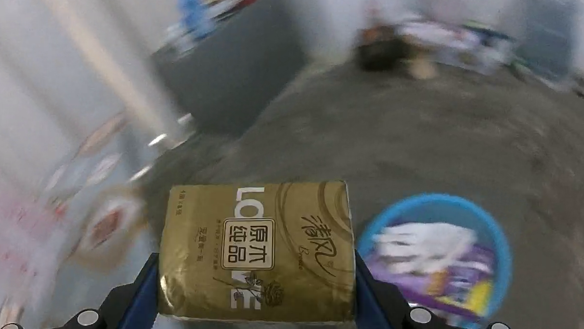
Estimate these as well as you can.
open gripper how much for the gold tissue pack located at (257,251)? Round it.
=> 0.04 m
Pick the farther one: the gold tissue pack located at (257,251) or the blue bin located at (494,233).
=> the blue bin
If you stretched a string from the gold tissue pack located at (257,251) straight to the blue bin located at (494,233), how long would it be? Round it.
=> 0.43 m
